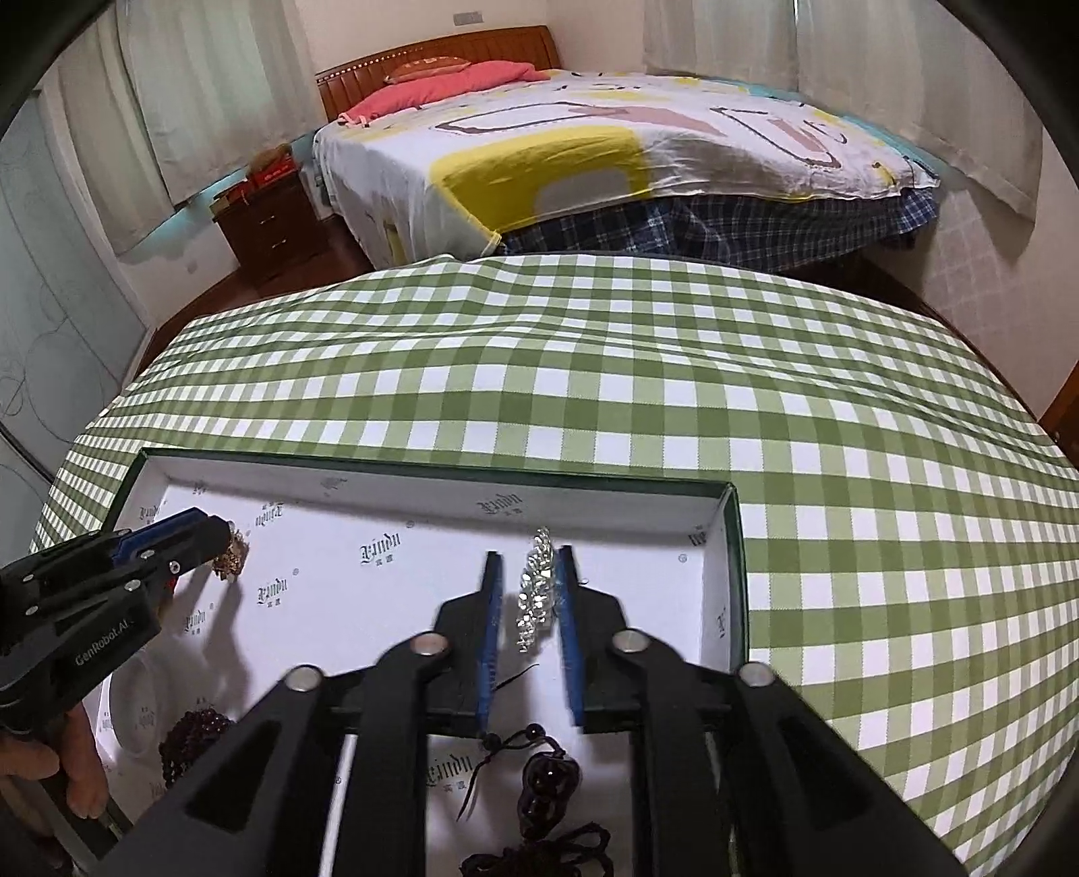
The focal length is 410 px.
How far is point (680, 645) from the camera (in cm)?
12.2
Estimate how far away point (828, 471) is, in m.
0.145
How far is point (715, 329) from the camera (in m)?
0.239
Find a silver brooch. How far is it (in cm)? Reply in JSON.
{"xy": [535, 594], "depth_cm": 13.8}
